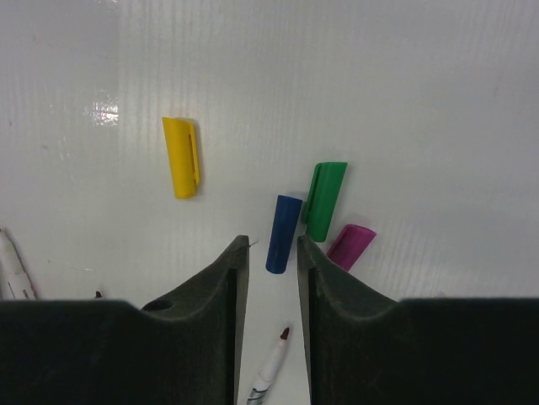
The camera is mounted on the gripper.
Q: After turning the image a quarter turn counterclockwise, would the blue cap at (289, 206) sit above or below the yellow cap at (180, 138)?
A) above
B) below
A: A
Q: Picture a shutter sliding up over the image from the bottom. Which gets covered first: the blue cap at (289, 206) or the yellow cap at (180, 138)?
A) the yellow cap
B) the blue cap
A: B
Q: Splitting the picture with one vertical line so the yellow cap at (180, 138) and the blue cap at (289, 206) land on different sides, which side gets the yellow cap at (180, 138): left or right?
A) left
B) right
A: A
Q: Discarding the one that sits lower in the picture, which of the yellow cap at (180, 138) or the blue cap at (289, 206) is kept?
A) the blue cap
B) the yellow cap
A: B
